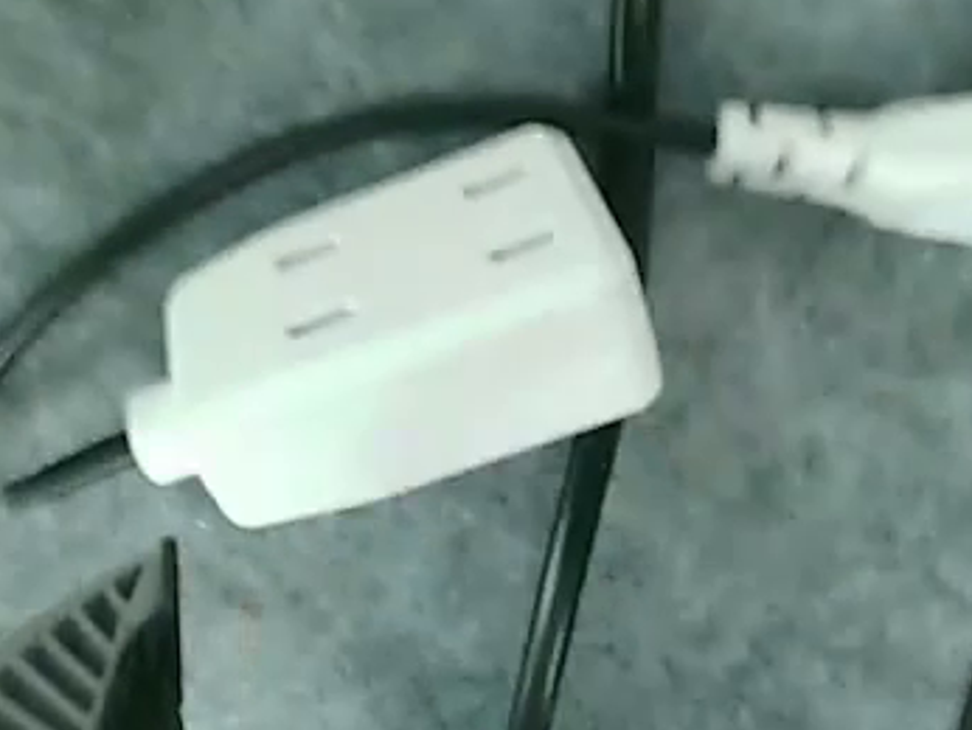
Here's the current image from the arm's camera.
**How wide does the white plug seen at [445, 321] measure in millimetres? No need to be exact.**
33 millimetres

**Give the true size of the white plug seen at [445, 321] along its longest axis. (Unit: millimetres) No need to be exact.**
60 millimetres

